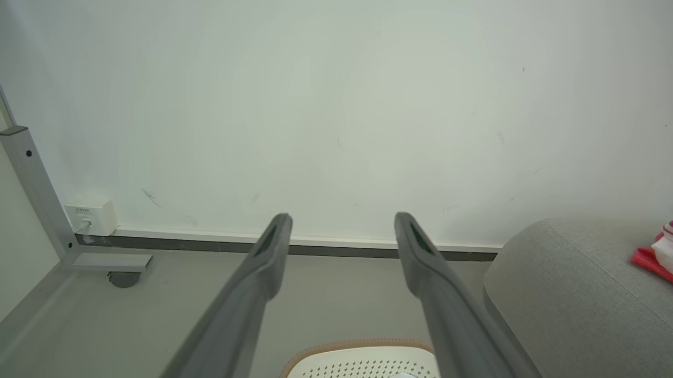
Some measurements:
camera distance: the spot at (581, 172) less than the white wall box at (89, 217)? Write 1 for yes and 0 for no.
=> 0
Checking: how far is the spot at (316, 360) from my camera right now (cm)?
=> Close to 42.2 centimetres.
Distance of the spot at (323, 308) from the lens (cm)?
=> Close to 65.6 centimetres.
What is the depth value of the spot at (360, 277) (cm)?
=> 76.0 centimetres or so.
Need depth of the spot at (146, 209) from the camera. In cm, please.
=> The camera is 67.3 centimetres from the spot at (146, 209).
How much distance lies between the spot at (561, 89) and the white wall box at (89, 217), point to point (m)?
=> Best guess: 1.212 metres.
